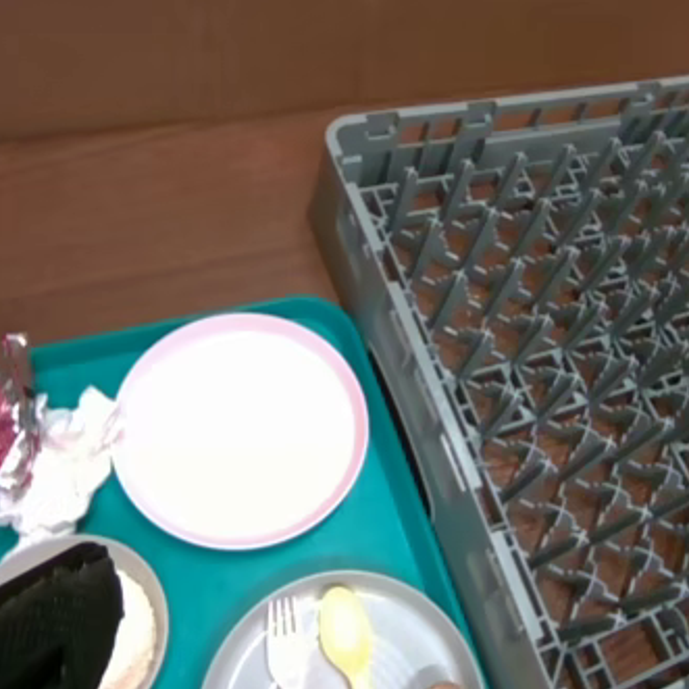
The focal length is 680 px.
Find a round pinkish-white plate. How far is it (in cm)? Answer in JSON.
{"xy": [240, 452], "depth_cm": 50.7}
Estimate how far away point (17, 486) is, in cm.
43.7
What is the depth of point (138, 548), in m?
0.464
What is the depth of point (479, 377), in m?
0.575
